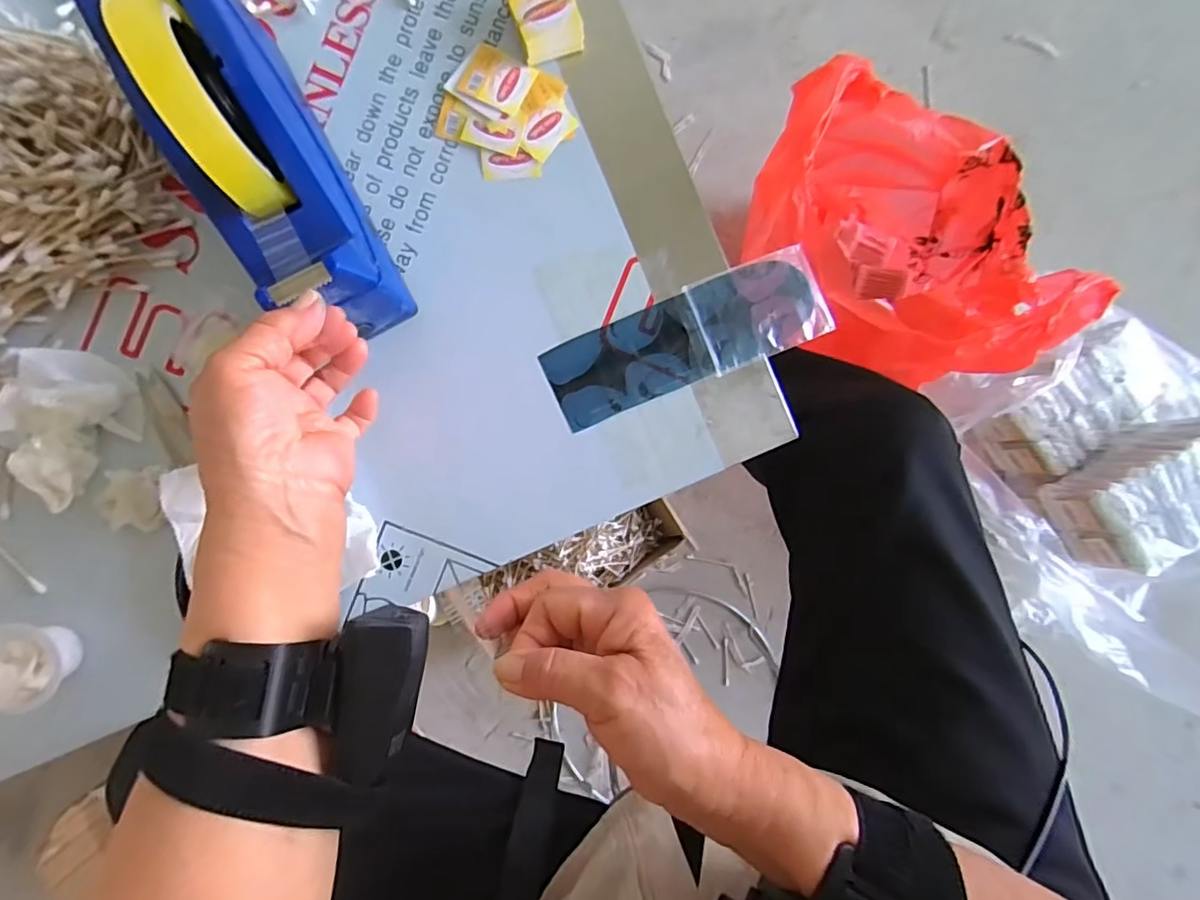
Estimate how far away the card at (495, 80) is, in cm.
38.1
